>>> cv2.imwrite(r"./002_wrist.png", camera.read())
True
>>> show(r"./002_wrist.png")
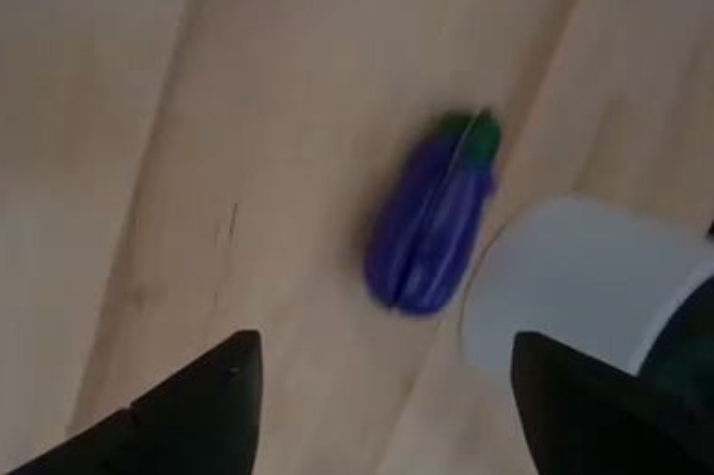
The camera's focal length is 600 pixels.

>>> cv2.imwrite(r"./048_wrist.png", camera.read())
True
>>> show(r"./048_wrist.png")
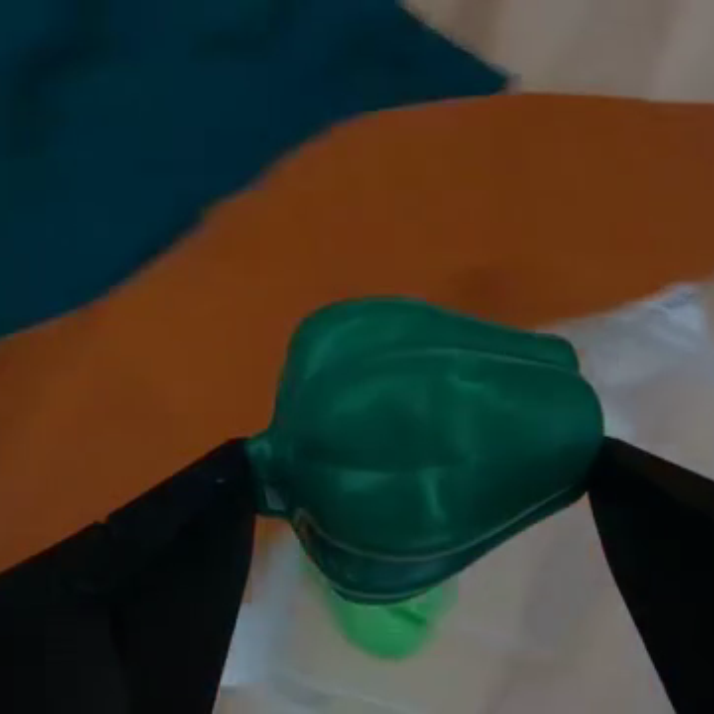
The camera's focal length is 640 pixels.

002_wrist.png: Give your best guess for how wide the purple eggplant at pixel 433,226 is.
1.2 inches
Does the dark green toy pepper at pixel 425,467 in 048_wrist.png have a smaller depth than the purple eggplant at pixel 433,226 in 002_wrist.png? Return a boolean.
true
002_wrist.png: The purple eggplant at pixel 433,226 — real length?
2.8 inches
